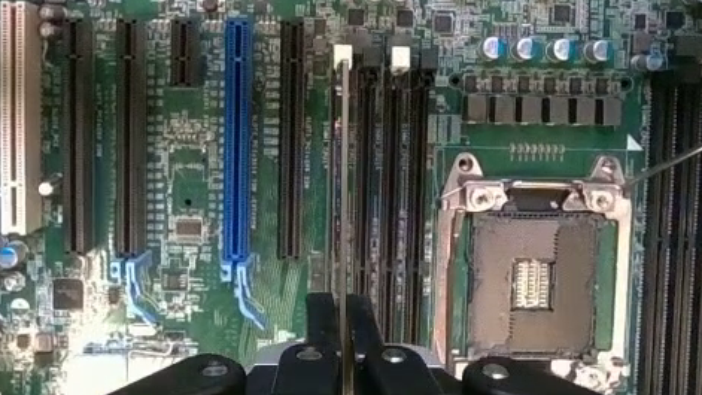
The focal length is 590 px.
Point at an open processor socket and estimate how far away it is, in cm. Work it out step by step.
Location: (534, 266)
Edge pixels: (435, 269), (627, 275)
Size in the image = sqrt((627 - 435)**2 + (275 - 269)**2) = 192 px
Actual size ~ 7.6 cm
Distance from the camera = focal length * actual size / size in the image = 590 * 7.6 / 192 = 23.4 cm
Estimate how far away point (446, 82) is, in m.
0.23
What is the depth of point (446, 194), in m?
0.23
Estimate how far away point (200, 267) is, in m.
0.23
